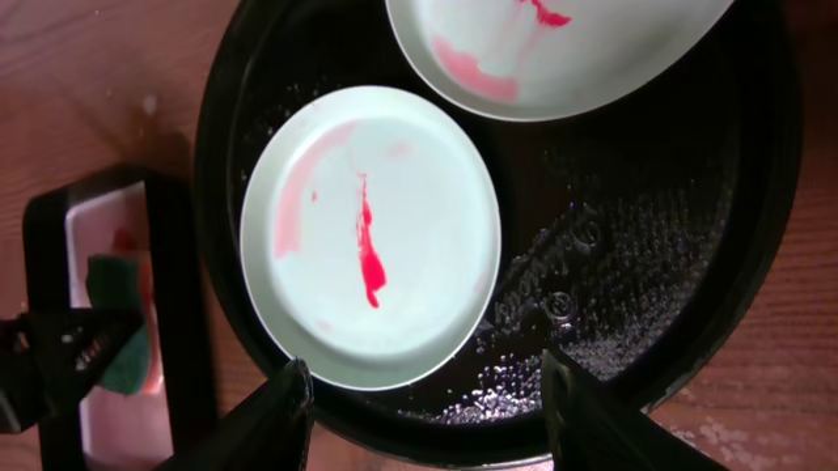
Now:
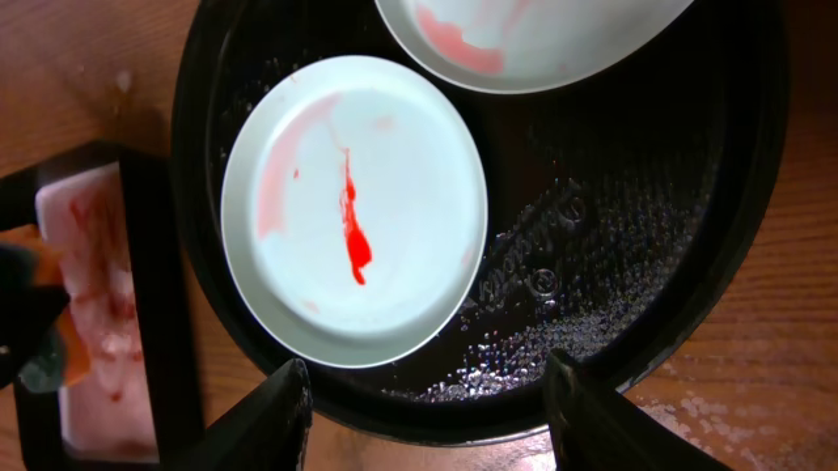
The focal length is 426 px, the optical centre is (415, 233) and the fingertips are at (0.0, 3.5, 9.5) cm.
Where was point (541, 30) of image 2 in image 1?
[556, 58]
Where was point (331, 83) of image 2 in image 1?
[349, 111]
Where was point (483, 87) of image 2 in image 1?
[498, 114]
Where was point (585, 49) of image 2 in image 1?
[601, 77]
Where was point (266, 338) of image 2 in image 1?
[282, 357]
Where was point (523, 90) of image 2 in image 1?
[538, 118]
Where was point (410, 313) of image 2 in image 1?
[424, 336]
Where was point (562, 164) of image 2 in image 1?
[577, 189]
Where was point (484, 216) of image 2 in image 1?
[497, 243]
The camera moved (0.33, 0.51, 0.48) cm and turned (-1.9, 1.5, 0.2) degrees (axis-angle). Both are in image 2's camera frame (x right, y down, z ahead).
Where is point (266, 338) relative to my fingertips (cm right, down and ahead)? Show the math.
Match in image 1: (282, 357)
Lens distortion: small
Without the rotation = (282, 357) rotated by (1.9, -1.5, -0.2) degrees = (271, 343)
Disparity in x = 271 - 266 = 5 px, too small to triangulate
Depth by eye: about 28.8 cm
Right of the camera = (x - centre x) * depth / focal length = (266 - 415) * 28.8 / 426 = -10.1 cm
Down from the camera = (y - centre y) * depth / focal length = (338 - 233) * 28.8 / 426 = 7.1 cm
From the fingertips = (right, down, depth) - fingertips = (-10.1, 7.1, 28.8) - (0.0, 3.5, 9.5) = (-10.1, 3.6, 19.3) cm
Between the fingers? no
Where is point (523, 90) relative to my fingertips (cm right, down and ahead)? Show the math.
Match in image 1: (538, 118)
Lens distortion: small
Without the rotation = (538, 118) rotated by (1.9, -1.5, -0.2) degrees = (527, 103)
Disparity in y = 103 - 90 = 13 px
Pixels from centre = 103 - 233 = -130 px
Depth = (focal length * move down - pixels from centre * move ahead) / disparity = (426 * 0.51 - (-130) * 0.48) / 13 = (217.26 - (-62.4)) / 13 = 279.66 / 13 = 21.5 cm
Right of the camera = (x - centre x) * depth / focal length = (523 - 415) * 21.5 / 426 = 5.5 cm
Down from the camera = (y - centre y) * depth / focal length = (90 - 233) * 21.5 / 426 = -7.2 cm
From the fingertips = (right, down, depth) - fingertips = (5.5, -7.2, 21.5) - (0.0, 3.5, 9.5) = (5.5, -10.7, 12.0) cm
Between the fingers? no
